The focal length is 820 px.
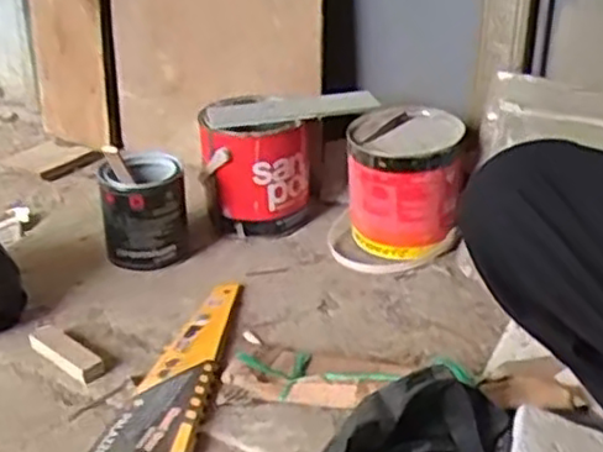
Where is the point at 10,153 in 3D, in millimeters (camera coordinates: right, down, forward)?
(-506, -126, 1452)

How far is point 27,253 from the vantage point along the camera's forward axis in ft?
3.595

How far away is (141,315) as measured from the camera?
98.4 cm

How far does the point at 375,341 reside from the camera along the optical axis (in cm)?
94.1

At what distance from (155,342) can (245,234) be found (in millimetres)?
253

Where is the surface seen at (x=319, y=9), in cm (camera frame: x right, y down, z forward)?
(2.8, -33.4, 125.9)

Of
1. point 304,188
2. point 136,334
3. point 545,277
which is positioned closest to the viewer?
point 545,277

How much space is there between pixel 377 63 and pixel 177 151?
1.242ft

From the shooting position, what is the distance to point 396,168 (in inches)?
40.32

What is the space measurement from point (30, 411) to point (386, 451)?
1.218ft

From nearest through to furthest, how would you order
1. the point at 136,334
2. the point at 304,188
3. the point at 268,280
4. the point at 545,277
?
1. the point at 545,277
2. the point at 136,334
3. the point at 268,280
4. the point at 304,188

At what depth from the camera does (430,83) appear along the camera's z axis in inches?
57.79

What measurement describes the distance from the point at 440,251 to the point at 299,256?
190 mm

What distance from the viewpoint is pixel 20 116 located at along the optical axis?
1625mm

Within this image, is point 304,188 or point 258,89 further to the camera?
point 258,89

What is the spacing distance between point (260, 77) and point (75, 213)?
1.145ft

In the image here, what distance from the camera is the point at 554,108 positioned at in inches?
42.57

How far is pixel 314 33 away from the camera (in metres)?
1.270

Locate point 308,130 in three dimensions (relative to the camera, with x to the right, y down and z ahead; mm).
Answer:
(9, -131, 1123)

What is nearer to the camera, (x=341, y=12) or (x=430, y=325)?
(x=430, y=325)

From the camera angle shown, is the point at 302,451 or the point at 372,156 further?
the point at 372,156

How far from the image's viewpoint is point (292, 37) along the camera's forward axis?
126.4 centimetres

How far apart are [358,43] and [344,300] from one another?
530 mm
